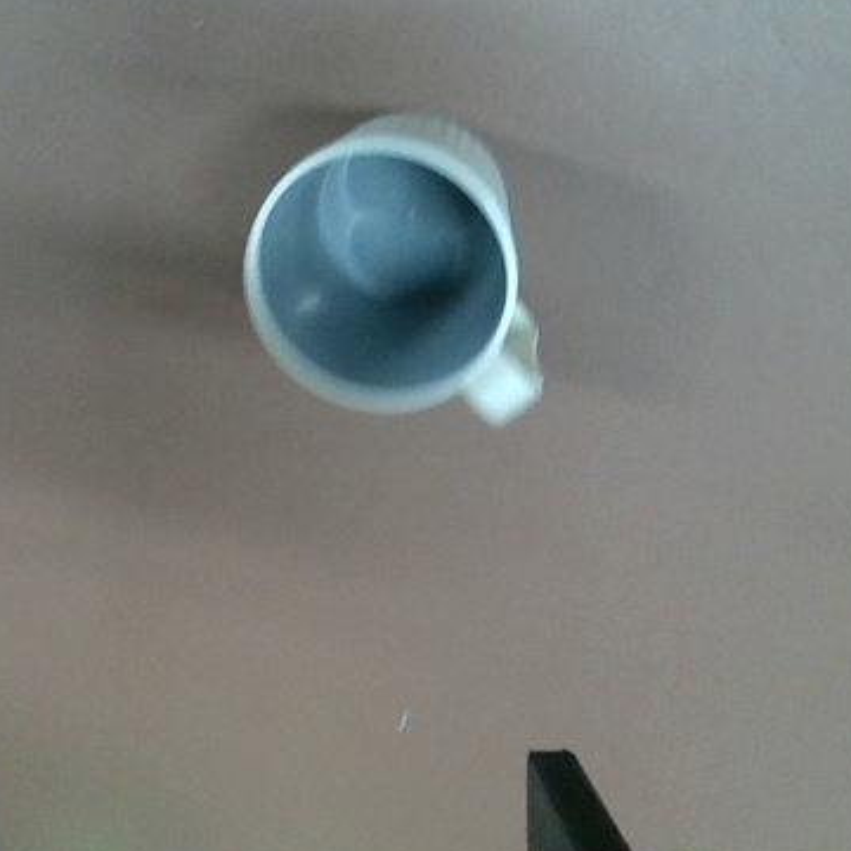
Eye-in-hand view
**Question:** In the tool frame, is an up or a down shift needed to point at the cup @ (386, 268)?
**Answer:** The gripper should go up.

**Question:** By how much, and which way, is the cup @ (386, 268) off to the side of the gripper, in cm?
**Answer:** That's 3.8 cm right.

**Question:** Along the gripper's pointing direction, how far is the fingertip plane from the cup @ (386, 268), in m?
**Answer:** The cup @ (386, 268): 0.209 m.

